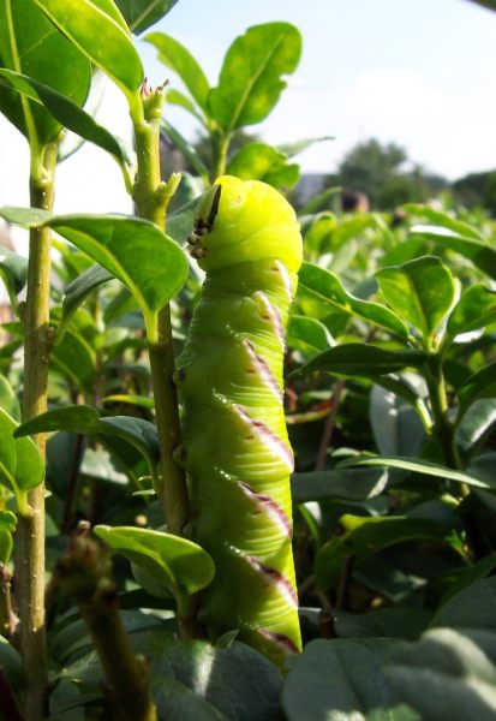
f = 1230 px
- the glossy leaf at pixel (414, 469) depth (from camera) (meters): 0.205
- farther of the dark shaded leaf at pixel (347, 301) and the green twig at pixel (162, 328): dark shaded leaf
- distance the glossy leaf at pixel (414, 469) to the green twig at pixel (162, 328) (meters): 0.048
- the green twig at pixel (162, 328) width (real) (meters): 0.004
